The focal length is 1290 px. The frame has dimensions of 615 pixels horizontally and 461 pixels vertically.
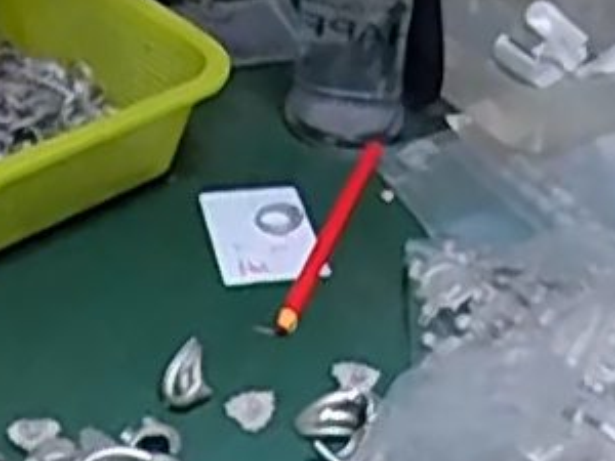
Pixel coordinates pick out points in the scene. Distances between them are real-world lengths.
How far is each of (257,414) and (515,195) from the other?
21.8 centimetres

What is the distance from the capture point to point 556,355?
53.7cm

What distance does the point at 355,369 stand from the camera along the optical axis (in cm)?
57.2

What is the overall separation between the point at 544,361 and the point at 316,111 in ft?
0.826

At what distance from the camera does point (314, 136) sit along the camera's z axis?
73.6cm

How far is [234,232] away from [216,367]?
0.104 metres

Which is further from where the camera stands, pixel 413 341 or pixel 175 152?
pixel 175 152

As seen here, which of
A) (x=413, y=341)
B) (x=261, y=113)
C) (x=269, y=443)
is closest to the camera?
(x=269, y=443)

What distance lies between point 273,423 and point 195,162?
0.641ft

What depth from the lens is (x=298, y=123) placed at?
29.04 inches

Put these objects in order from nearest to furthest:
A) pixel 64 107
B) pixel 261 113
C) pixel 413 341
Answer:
pixel 413 341 < pixel 64 107 < pixel 261 113

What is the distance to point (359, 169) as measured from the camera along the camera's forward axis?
0.712m

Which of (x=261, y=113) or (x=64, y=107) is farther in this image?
(x=261, y=113)

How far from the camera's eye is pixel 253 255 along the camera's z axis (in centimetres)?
64.4

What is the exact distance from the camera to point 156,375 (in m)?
0.565

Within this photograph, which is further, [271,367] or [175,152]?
[175,152]

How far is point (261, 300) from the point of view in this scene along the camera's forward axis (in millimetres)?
612

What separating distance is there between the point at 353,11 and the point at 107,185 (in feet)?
0.636

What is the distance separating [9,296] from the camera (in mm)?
616

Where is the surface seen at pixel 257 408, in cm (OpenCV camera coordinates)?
(-2.1, 7.5, 55.0)

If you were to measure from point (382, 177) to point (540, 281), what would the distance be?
0.126 meters

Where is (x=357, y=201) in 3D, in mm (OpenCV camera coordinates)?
(27, -15, 689)

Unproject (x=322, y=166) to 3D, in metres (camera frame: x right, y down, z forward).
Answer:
(0.009, -0.035, 0.714)
